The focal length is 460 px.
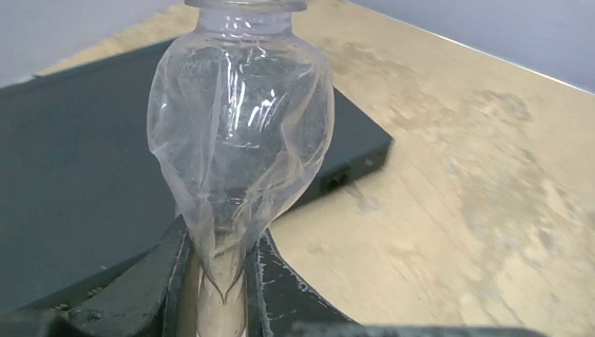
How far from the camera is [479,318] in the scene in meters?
0.400

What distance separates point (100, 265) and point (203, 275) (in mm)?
272

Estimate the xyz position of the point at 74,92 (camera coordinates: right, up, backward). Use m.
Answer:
(-0.253, 0.086, -0.488)

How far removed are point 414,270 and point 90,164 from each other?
0.317m

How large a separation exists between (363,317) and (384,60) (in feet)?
1.262

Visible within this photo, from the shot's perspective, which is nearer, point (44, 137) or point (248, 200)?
point (248, 200)

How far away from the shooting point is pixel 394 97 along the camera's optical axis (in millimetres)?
596

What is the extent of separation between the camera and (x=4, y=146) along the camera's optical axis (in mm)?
425

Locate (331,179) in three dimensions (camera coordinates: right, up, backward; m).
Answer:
(0.032, -0.010, -0.452)

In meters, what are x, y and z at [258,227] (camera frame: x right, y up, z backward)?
(-0.010, -0.014, -0.113)

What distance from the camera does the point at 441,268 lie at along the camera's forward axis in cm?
42.9

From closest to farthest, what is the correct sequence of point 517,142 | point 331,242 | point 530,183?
point 331,242 < point 530,183 < point 517,142

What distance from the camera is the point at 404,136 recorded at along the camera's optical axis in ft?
1.793

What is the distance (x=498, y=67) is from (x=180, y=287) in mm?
664

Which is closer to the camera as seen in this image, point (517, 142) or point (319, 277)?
point (319, 277)

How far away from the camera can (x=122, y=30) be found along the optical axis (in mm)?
664

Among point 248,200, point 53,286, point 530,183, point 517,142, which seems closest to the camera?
point 248,200

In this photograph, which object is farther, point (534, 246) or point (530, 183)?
point (530, 183)

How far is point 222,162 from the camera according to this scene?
0.109 metres

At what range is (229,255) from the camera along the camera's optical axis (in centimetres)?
11.2

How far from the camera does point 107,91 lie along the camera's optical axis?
495mm

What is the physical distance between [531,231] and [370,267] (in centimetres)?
16.8

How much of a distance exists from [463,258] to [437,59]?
32.8cm
